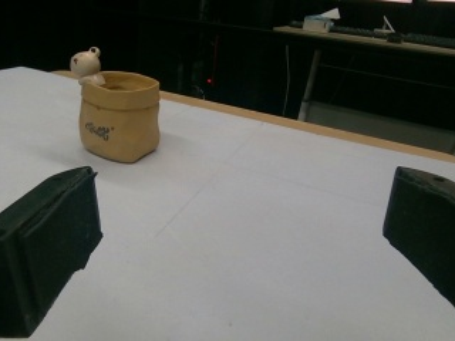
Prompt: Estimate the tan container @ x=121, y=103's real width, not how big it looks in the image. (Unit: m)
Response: ~0.078 m

